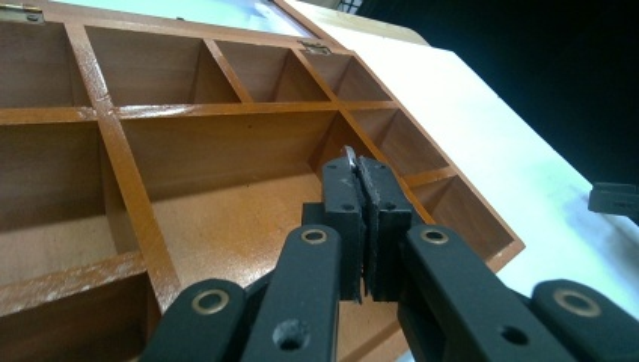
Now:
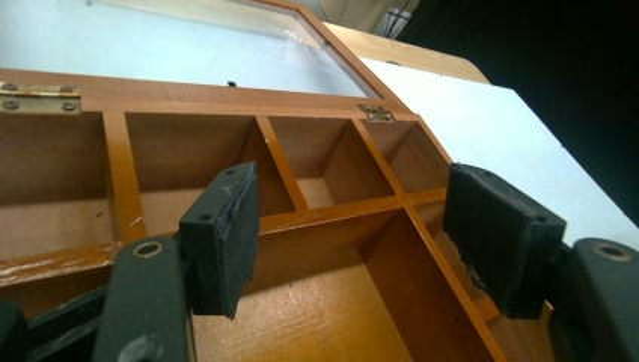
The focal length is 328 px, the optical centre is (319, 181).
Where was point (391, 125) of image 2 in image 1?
[329, 59]
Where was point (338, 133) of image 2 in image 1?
[281, 64]
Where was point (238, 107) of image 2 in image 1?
[187, 31]
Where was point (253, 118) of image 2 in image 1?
[201, 40]
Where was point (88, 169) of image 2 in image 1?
[55, 87]
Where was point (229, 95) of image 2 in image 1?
[178, 24]
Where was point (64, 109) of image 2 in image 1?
[28, 19]
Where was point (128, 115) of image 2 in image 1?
[88, 29]
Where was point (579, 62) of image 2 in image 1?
[515, 31]
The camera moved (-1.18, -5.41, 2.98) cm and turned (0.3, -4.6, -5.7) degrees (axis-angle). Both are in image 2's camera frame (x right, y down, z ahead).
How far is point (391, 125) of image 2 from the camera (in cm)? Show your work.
Match in image 1: (329, 59)
Lens distortion: small
Corrected for the turn = (329, 59) rotated by (-0.3, 4.6, 5.7) degrees = (367, 63)
Disparity in y = 63 - 125 = -62 px
Pixels from centre = 63 - 181 = -118 px
Depth = (focal length * move down - pixels from centre * move ahead) / disparity = (328 * (-5.41) - (-118) * 2.98) / (-62) = (-1774.48 - (-351.64)) / (-62) = -1422.84 / (-62) = 22.9 cm
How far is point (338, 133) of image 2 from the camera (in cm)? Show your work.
Match in image 1: (281, 64)
Lens distortion: small
Corrected for the turn = (281, 64) rotated by (-0.3, 4.6, 5.7) degrees = (319, 65)
Disparity in y = 65 - 133 = -68 px
Pixels from centre = 65 - 181 = -116 px
Depth = (focal length * move down - pixels from centre * move ahead) / disparity = (328 * (-5.41) - (-116) * 2.98) / (-68) = (-1774.48 - (-345.68)) / (-68) = -1428.8 / (-68) = 21.0 cm
